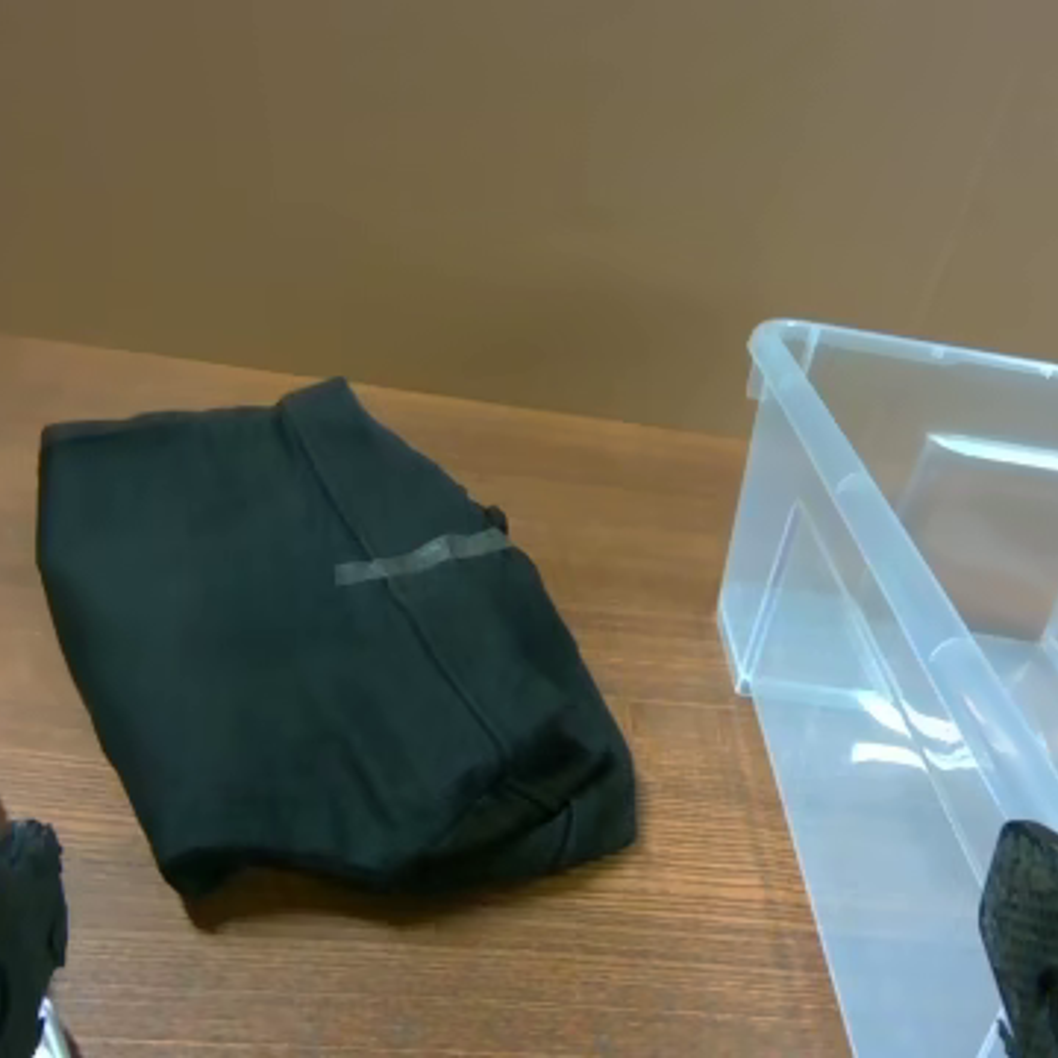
Edge to edge, how wide is the black garment? Tell me briefly.
=> Close to 7 inches.
Find the distance between the black garment and the camera. Answer in a sentence.
=> That's 12 inches.
